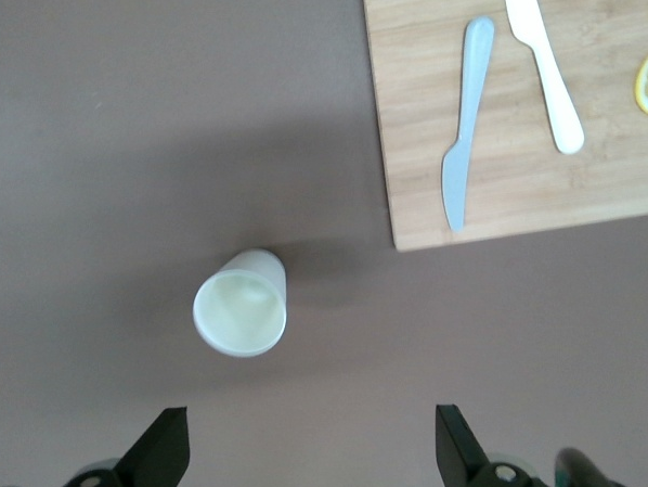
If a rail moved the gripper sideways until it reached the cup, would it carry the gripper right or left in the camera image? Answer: left
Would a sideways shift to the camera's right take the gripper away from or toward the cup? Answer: away from
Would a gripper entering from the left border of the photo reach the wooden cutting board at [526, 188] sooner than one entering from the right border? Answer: no
